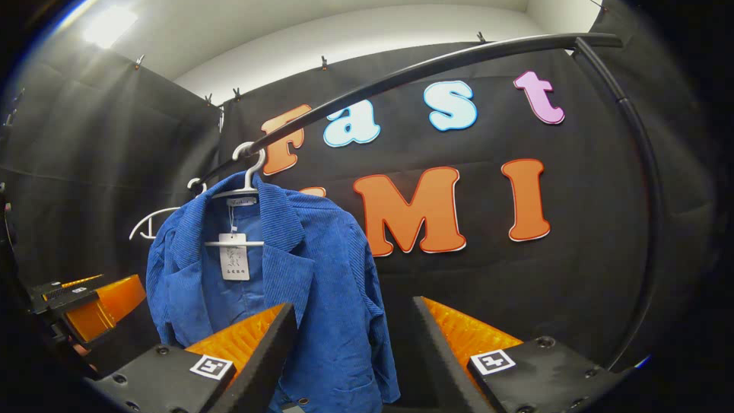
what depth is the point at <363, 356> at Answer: About 347 mm.
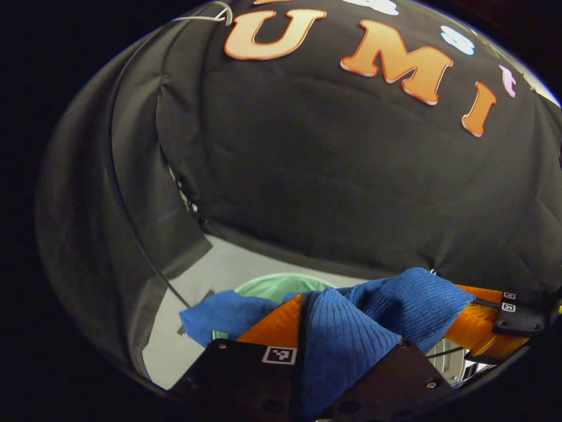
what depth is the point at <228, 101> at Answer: About 561 mm.
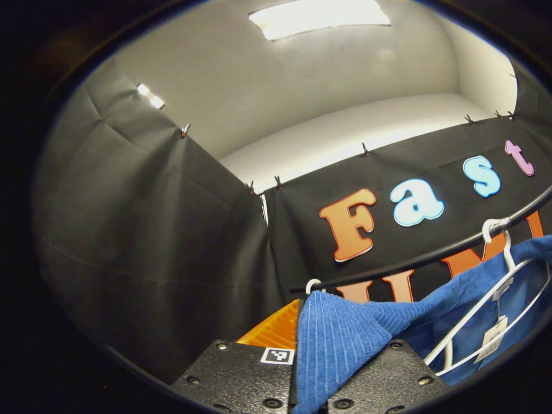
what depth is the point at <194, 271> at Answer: About 459 mm.
